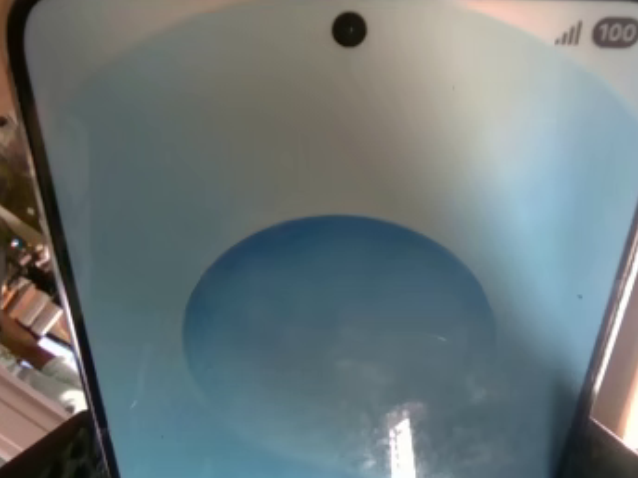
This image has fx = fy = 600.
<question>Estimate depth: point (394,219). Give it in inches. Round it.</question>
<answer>Estimated at 3 inches.</answer>
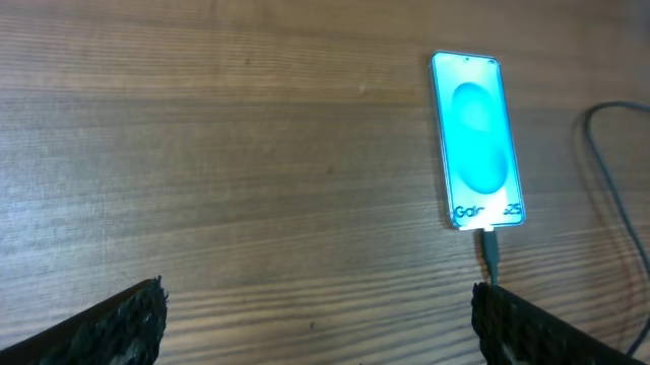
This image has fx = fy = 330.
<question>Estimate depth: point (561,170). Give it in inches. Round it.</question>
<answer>Estimated at 12 inches.</answer>
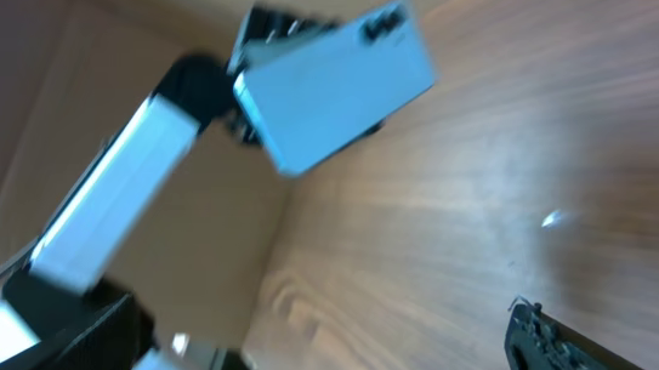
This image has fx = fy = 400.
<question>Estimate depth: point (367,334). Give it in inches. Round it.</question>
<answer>Estimated at 24 inches.</answer>
